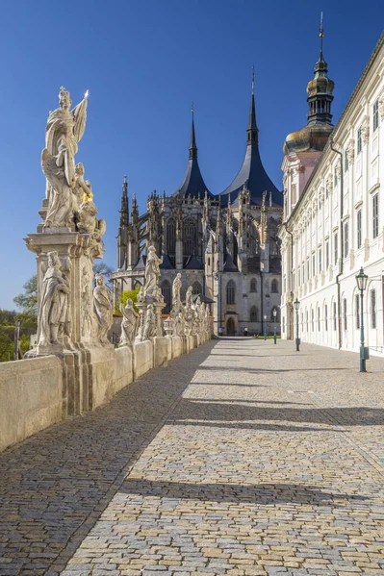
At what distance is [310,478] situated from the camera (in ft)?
18.8

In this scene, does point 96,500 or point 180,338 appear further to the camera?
point 180,338

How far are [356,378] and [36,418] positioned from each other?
10.3m

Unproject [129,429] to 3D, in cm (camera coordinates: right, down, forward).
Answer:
(-78, 176, 831)

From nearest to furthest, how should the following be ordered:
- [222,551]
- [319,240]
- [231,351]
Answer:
[222,551]
[231,351]
[319,240]

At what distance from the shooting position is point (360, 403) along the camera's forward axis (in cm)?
1125

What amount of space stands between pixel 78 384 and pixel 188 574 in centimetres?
616

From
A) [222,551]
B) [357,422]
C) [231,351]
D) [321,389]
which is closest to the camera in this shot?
[222,551]

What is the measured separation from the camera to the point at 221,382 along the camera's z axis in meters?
15.6

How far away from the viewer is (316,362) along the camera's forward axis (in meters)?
23.8

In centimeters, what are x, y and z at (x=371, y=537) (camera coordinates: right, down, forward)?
(112, 155, 415)

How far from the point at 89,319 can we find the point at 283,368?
36.0 ft

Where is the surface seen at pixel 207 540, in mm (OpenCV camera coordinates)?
(93, 1533, 4042)

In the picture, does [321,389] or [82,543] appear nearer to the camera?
[82,543]

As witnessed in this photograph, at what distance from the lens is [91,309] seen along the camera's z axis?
433 inches

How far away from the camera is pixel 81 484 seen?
5404 mm

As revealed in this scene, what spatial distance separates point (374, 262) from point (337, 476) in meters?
20.6

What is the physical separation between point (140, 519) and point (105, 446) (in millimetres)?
2682

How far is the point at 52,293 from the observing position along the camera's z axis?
31.1ft

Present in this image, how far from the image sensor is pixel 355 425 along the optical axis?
8735 millimetres

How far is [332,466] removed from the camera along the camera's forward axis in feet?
20.3

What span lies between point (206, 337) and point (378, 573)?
185 ft

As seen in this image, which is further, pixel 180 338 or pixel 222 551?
pixel 180 338
